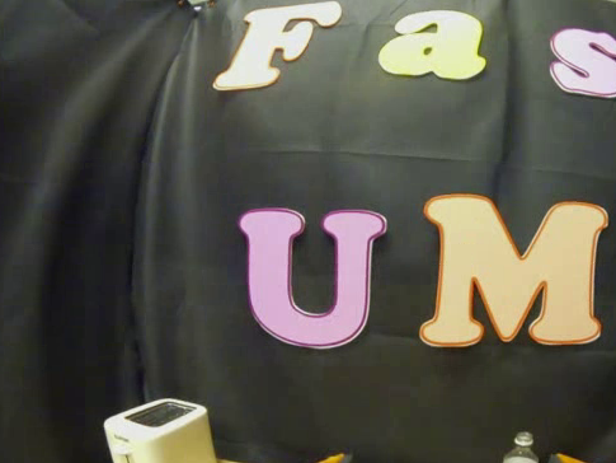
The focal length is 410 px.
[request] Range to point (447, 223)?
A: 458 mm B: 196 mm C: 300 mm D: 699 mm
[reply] D: 699 mm
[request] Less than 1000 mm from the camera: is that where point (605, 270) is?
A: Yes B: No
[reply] A: Yes
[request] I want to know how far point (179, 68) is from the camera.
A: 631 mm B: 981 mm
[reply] B: 981 mm
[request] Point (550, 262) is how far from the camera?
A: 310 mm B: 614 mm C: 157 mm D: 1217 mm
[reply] B: 614 mm
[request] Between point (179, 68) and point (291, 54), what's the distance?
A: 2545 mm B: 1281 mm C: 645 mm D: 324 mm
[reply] D: 324 mm
